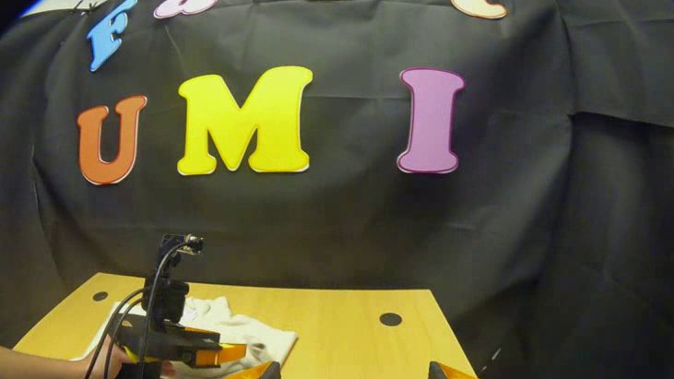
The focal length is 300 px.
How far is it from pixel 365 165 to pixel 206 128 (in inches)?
17.02

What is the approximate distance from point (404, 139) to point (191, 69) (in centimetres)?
62.6

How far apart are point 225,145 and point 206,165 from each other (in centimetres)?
7.9

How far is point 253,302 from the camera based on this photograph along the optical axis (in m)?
0.694

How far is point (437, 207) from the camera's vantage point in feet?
2.413

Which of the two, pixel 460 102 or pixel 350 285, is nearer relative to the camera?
pixel 460 102

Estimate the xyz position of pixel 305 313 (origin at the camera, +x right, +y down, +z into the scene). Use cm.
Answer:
(-8.0, 33.5, 64.6)

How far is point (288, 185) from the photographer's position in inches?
29.25

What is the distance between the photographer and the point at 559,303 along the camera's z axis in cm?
58.9

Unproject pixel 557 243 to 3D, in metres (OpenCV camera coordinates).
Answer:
(0.633, 0.143, 0.666)

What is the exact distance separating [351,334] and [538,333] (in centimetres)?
58.3

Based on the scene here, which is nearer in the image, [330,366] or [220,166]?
[330,366]

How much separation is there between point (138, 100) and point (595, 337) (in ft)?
4.724

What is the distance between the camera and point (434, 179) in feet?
2.375

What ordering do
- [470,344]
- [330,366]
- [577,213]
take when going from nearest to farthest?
[330,366]
[577,213]
[470,344]

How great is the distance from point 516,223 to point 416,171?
1.093 feet

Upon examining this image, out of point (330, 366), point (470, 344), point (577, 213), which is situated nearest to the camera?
point (330, 366)

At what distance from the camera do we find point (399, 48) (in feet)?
2.243

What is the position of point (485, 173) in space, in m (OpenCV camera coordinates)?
(0.386, -0.062, 0.711)

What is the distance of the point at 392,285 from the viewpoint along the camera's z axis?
0.780m

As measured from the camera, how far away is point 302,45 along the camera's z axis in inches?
27.39

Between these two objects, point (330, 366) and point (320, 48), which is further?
point (320, 48)

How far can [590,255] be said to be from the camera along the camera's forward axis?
52.8 centimetres
